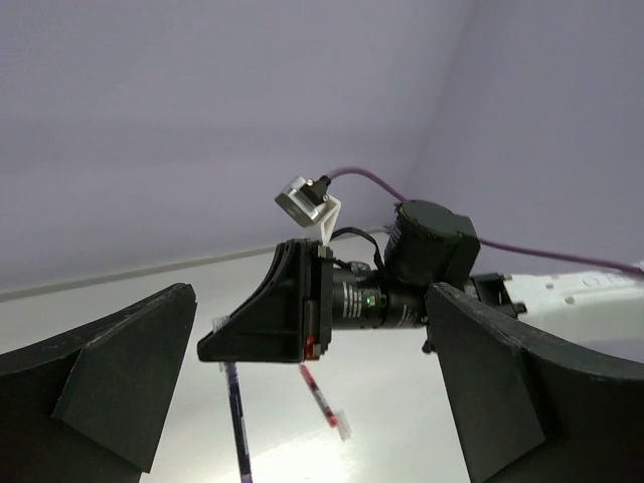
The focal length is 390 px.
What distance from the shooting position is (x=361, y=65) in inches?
32.00

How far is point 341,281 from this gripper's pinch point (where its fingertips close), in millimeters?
185

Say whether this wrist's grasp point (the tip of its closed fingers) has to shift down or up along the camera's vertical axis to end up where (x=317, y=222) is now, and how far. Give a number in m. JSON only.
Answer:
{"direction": "up", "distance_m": 0.038}

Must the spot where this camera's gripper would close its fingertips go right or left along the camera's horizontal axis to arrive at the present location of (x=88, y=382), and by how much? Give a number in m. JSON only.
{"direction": "left", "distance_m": 0.046}

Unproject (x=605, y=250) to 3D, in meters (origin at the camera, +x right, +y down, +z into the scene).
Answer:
(0.541, 0.005, 0.752)

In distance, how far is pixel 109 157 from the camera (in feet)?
2.092

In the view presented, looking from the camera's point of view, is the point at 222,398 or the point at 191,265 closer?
the point at 222,398

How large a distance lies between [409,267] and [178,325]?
0.749 feet

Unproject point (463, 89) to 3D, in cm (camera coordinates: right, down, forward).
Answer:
(33.2, -38.0, 94.0)

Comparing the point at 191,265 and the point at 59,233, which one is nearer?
the point at 59,233

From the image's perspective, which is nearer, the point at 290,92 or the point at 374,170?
the point at 290,92

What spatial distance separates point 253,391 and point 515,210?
2.229 feet

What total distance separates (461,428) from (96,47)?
25.78 inches

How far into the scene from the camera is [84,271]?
72.2cm

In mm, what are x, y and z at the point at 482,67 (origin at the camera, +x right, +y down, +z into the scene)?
(360, -410, 893)

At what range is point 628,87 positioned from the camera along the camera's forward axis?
0.682m

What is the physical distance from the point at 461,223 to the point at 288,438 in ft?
1.330

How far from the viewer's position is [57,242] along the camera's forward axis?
26.22 inches

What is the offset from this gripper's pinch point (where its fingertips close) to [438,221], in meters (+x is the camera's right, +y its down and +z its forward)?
(0.098, -0.037, 0.172)

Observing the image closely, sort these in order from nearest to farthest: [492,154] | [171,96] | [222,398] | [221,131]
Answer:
[222,398] < [171,96] < [221,131] < [492,154]

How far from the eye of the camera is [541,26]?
2.558ft

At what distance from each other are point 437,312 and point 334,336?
617 millimetres

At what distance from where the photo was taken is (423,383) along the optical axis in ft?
2.294

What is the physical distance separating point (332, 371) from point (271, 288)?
402 mm

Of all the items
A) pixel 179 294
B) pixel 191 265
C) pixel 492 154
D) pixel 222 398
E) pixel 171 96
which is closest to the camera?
pixel 179 294

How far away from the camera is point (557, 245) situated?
0.820 m

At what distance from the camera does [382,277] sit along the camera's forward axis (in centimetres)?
35.1
